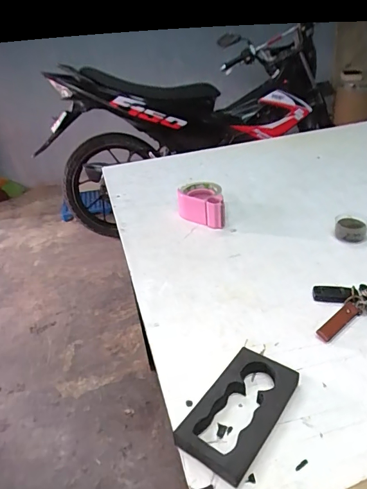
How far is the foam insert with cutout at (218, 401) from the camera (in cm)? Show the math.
Edge pixels: (268, 358), (203, 464)
True size ≈ 14.6 cm
Size in the image = √((268 − 203)² + (464 − 358)²) = 124 px
Focal length ≈ 380 px
Depth = focal length × true size ÷ size in the image = 380 × 14.6 ÷ 124 = 44.7 cm
